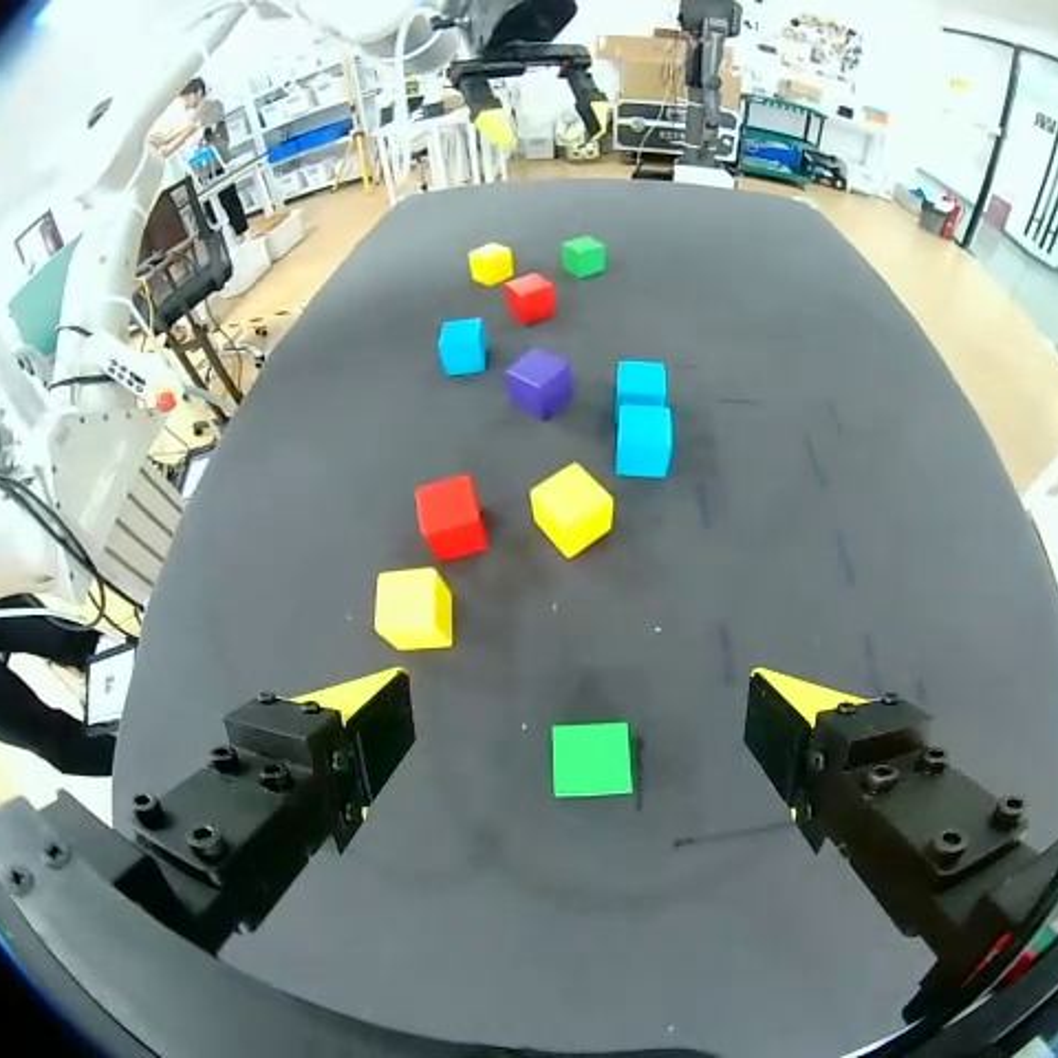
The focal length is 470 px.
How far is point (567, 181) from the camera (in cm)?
58.9
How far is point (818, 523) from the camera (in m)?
0.258
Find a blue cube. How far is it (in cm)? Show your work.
Location: (642, 428)
Edge pixels: (644, 406), (644, 477)
Apparent size = 477 − 406 = 71 px
Physical size ≈ 4.1 cm
Depth = focal length × physical size / apparent size = 470 × 4.1 / 71 = 27.1 cm
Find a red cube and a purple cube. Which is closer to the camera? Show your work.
Red cube: at (446, 505), depth ≈ 22.7 cm
Purple cube: at (541, 380), depth ≈ 27.9 cm
Comparison: 22.7 < 27.9
Closer to the camera: red cube
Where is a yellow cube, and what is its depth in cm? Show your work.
Location: (574, 512)
Edge pixels: (547, 481), (599, 539)
Apparent size = √((599 − 547)² + (539 − 481)²) = 78 px
Physical size ≈ 4.0 cm
Depth = focal length × physical size / apparent size = 470 × 4.0 / 78 = 24.1 cm
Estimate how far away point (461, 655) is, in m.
0.216
